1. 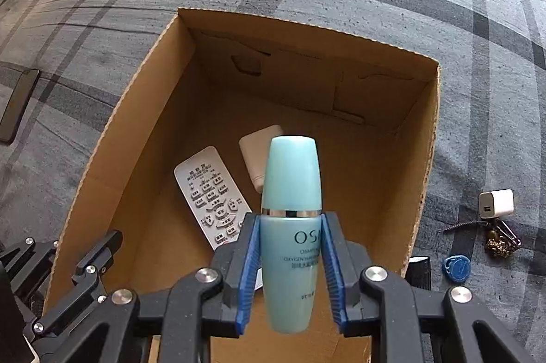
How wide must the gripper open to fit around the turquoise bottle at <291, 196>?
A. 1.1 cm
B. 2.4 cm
B

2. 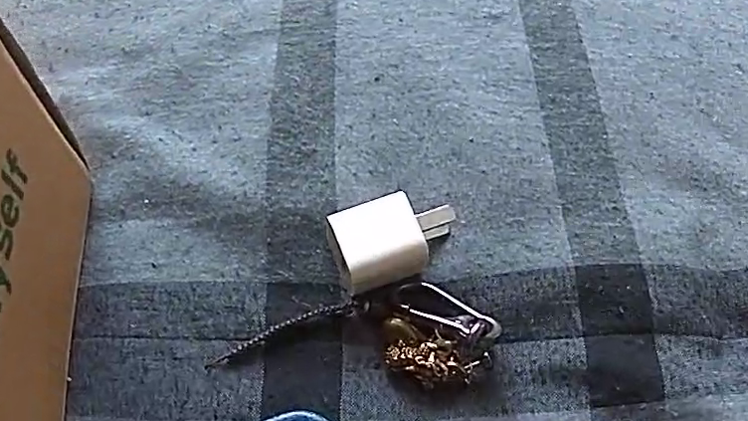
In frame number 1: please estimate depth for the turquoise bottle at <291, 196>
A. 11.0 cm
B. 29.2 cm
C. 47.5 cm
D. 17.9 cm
A

